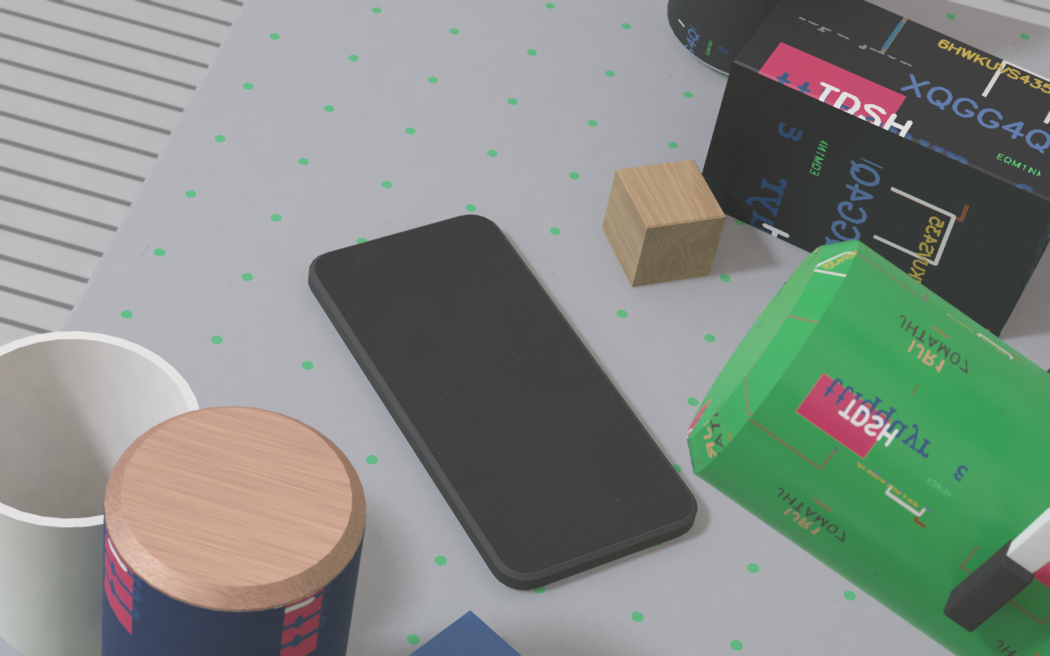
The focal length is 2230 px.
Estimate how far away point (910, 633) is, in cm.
72.0
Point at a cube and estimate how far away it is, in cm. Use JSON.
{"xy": [663, 222], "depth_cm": 79.1}
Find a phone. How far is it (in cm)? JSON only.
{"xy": [501, 401], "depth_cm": 75.2}
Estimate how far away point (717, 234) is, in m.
0.804
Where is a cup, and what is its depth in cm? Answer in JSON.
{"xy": [66, 474], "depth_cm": 68.0}
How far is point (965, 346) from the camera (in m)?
0.525
